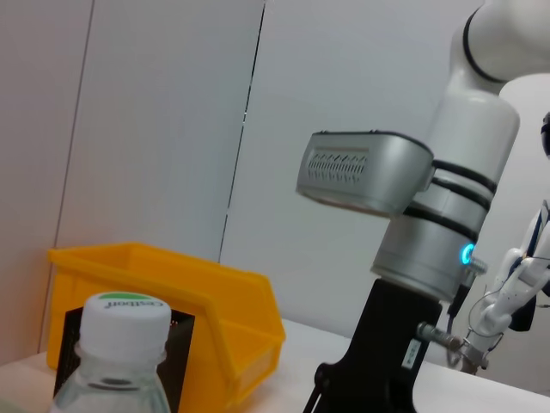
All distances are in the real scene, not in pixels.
How far is the spot at column 228, row 96 to the spot at column 80, row 34? Reply in plain English.

The estimated distance from the spot at column 80, row 34 to the spot at column 228, row 96 is 35.1 cm.

I want to know how far the spot at column 374, row 109 is from the camera. Reply in plain English.

Judging by eye, the spot at column 374, row 109 is 86.5 cm from the camera.

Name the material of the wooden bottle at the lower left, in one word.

Plastic

how far apart the bottle cap at column 121, row 311 and the spot at column 374, row 109
Reply in plain English.

The estimated distance from the spot at column 374, row 109 to the bottle cap at column 121, row 311 is 74.1 cm.

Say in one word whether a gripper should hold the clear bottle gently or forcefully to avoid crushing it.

Gently

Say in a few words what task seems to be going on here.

Robot arm tabletop manipulation

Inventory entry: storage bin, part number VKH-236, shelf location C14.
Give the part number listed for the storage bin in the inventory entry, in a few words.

VKH-236

